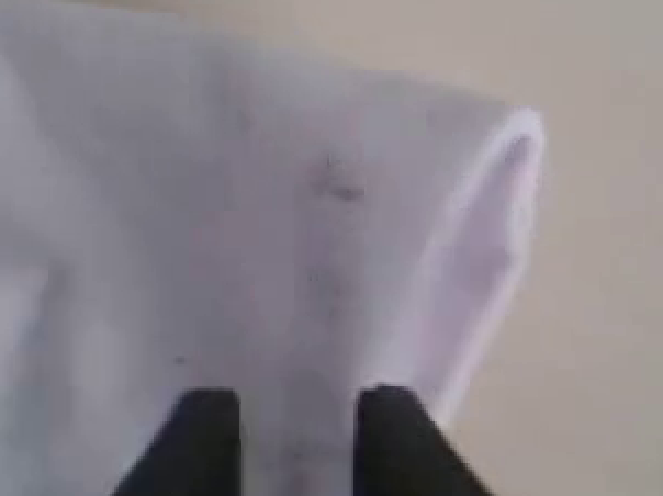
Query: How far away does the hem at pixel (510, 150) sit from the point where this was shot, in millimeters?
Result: 180
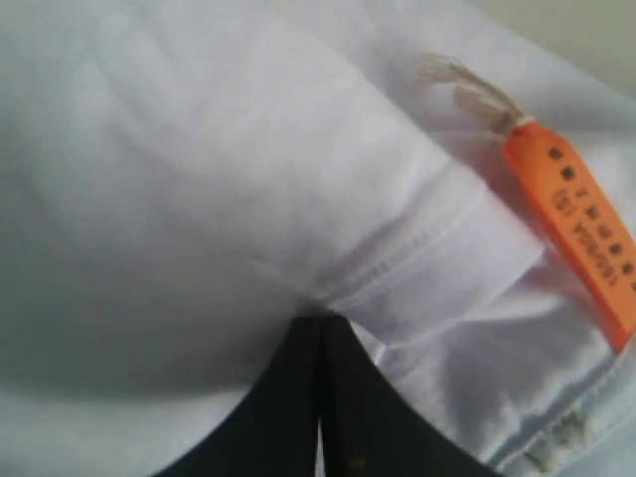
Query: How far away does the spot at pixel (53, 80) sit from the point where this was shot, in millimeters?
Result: 95
